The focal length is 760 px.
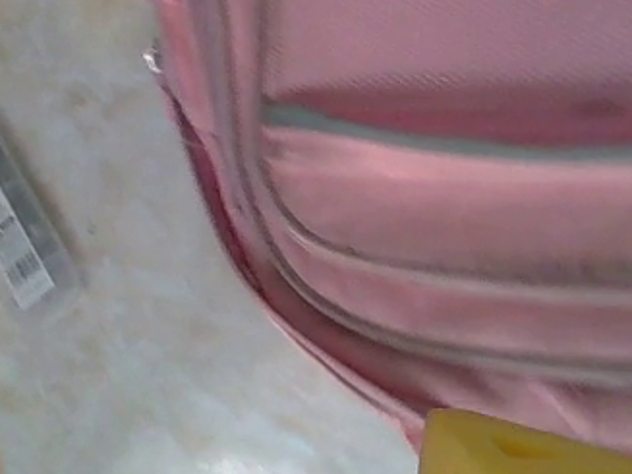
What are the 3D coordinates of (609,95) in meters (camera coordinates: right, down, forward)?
(0.089, -0.044, 0.244)

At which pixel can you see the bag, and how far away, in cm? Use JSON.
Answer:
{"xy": [513, 37], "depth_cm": 25.3}

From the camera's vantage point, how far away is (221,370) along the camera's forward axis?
35.9 cm

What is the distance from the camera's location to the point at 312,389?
346 mm

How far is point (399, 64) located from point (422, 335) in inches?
3.68

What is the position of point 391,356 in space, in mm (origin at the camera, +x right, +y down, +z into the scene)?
(25, 42, 280)

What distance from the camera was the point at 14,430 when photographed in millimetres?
397

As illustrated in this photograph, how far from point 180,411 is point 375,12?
20.8 centimetres

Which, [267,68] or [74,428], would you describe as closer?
[267,68]

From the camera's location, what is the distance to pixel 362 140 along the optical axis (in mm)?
268

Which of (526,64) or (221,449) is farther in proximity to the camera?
(221,449)

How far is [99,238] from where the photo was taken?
1.221 feet

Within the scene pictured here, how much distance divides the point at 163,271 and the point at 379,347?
0.419ft

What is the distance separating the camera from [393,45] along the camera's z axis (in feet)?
0.87

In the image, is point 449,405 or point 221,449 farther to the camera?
point 221,449

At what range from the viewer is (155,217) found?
0.36 metres

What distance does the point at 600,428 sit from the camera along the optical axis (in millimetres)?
254

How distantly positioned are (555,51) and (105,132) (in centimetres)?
21.5
